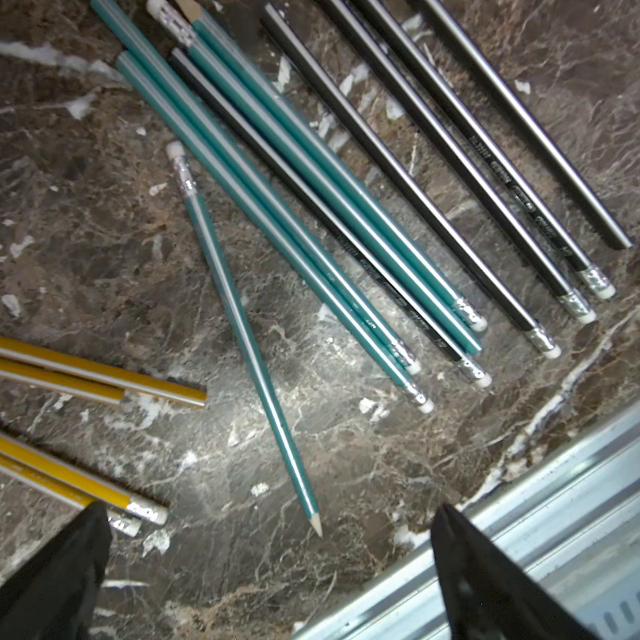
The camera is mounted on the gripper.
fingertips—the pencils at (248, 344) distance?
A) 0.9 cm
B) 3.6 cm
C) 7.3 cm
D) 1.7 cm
C)
